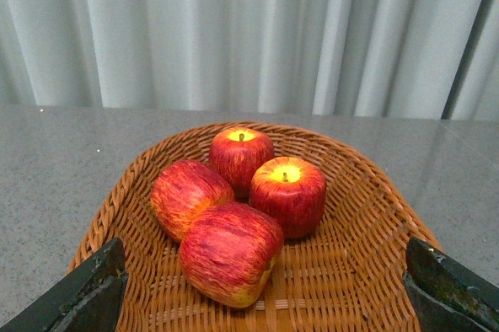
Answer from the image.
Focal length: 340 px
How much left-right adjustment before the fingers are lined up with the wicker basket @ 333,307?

Right by 6.8 centimeters

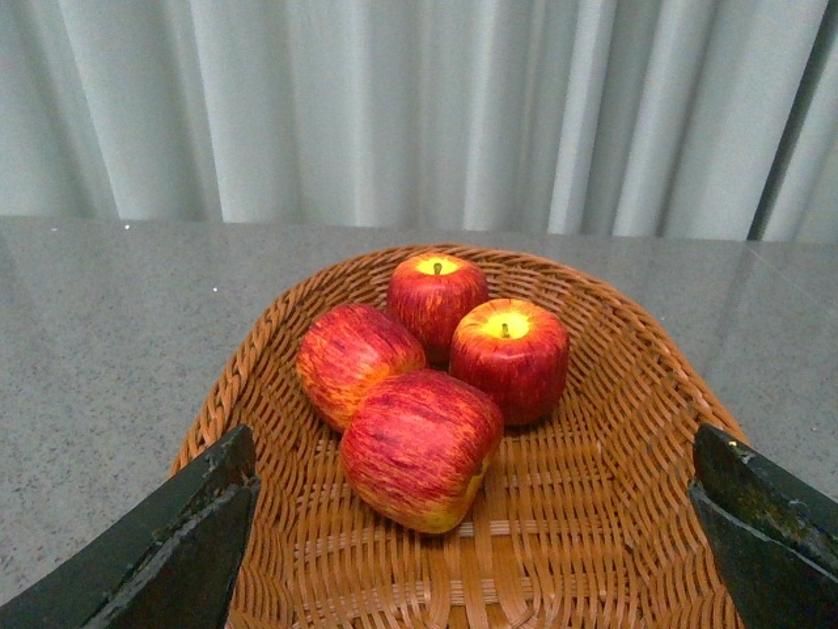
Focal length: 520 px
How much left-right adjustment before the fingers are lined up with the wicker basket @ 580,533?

Right by 6.8 centimeters

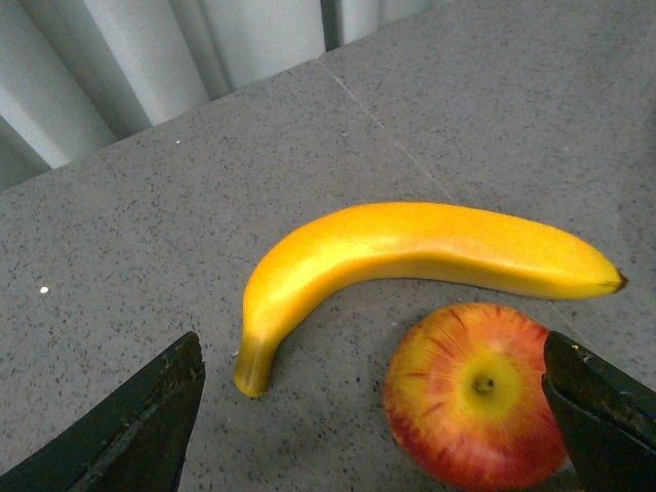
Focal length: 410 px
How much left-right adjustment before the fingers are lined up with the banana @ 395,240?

Right by 2.4 centimeters

